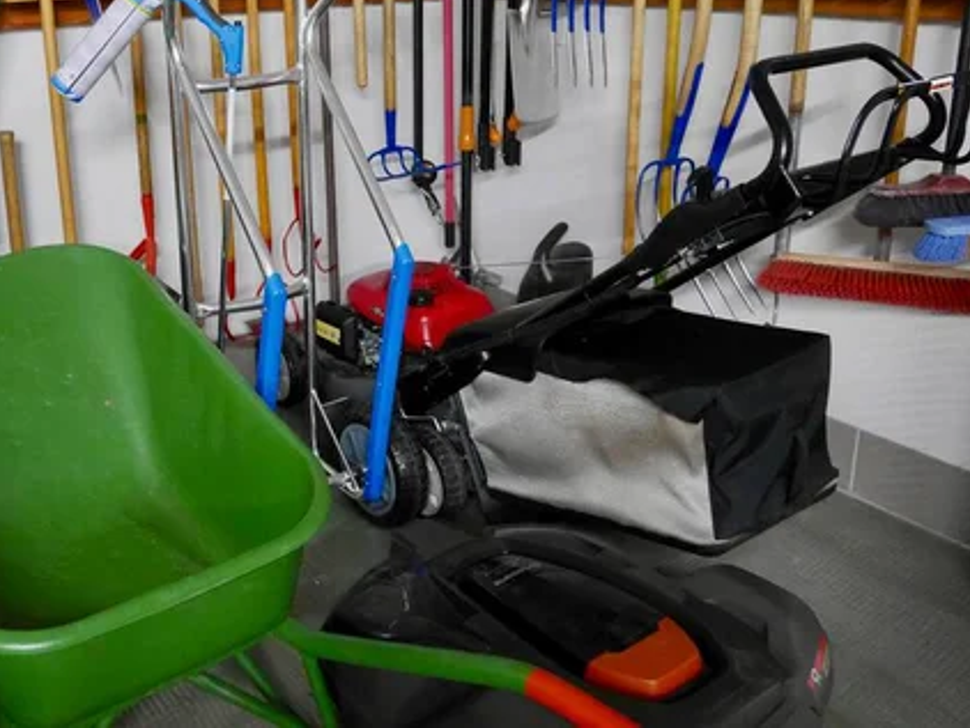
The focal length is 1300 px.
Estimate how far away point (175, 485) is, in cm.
212.4
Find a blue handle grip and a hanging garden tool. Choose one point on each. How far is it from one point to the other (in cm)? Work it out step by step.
Blue handle grip: pixel (387, 375), depth ≈ 225.4 cm
Hanging garden tool: pixel (467, 24), depth ≈ 329.2 cm
Offset in the image plane ≈ 80.7 cm
Depth offset = 329.2 - 225.4 = 103.8 cm
Distance = √(offset in the image plane² + depth offset²) = √(80.7² + 103.8²) = 131.5 cm
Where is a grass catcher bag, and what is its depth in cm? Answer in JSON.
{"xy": [660, 426], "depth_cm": 206.0}
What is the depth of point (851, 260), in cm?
261.1
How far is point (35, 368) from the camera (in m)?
2.146
